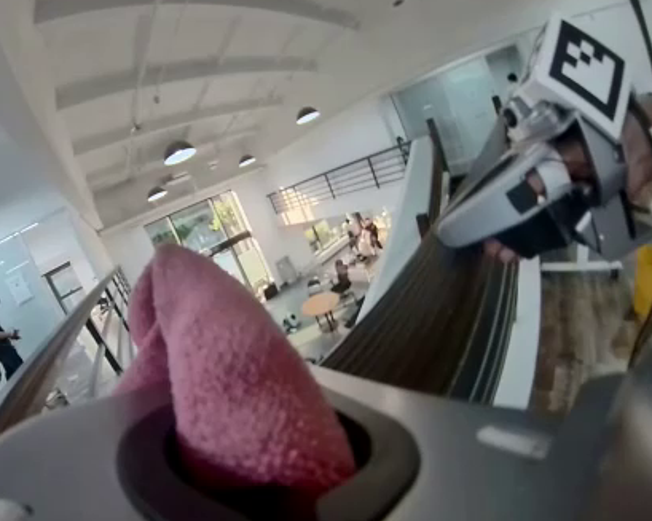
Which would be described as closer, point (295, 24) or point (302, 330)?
point (295, 24)

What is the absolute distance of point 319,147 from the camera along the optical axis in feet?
21.081

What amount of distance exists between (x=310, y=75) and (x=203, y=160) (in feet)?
12.768

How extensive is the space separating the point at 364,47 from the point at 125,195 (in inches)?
279.31

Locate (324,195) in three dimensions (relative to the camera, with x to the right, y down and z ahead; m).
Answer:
(-0.003, -1.952, 7.140)

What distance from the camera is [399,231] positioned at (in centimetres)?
338.8

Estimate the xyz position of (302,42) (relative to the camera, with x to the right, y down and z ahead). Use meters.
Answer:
(-0.186, -4.389, 3.818)

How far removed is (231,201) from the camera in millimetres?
7609

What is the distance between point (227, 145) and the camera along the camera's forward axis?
6.771m

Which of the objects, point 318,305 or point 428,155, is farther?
point 318,305

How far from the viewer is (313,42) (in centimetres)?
398.7

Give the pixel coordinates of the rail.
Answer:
(426, 313)

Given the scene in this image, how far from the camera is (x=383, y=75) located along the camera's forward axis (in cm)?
439.5

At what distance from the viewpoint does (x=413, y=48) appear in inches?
149.61

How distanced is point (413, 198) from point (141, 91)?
468.7 centimetres

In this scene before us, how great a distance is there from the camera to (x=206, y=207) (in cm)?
704.2

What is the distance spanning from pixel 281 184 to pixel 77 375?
7.623m

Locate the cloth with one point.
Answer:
(219,373)

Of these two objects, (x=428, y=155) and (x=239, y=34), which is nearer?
(x=239, y=34)
